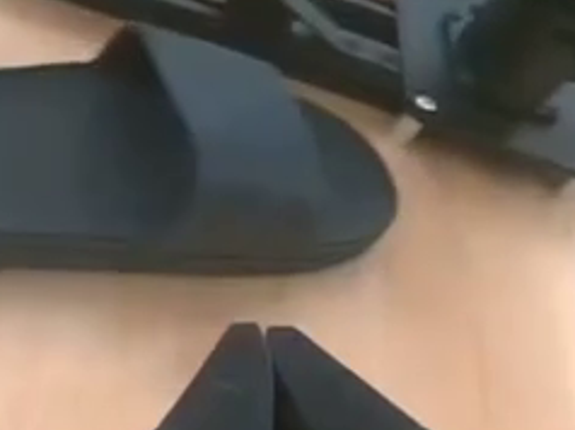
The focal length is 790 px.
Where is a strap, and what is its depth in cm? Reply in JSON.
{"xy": [257, 194], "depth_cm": 28.5}
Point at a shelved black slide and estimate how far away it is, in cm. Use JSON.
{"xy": [138, 160], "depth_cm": 28.8}
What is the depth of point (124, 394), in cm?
27.7
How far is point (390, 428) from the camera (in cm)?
7.3
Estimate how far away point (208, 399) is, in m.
0.079
